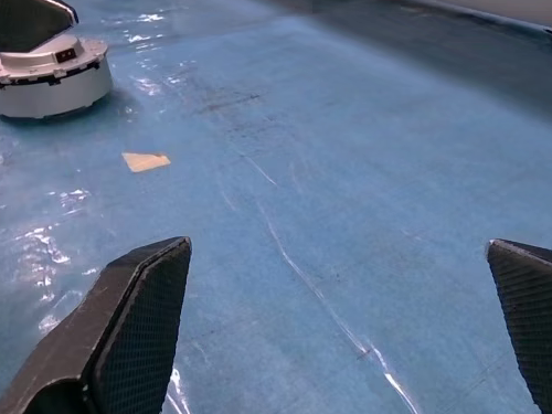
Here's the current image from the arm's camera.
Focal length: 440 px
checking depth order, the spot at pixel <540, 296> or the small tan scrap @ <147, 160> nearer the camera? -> spot at pixel <540, 296>
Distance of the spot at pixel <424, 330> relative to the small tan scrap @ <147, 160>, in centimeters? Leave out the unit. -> 21.6
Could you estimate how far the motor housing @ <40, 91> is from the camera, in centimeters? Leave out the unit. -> 33.5
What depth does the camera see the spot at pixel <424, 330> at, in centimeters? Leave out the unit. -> 19.1
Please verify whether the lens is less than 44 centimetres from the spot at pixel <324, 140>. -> Yes
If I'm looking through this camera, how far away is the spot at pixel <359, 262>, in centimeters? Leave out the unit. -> 22.7
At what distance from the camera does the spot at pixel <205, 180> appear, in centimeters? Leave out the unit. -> 29.0
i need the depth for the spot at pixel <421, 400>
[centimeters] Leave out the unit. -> 16.6
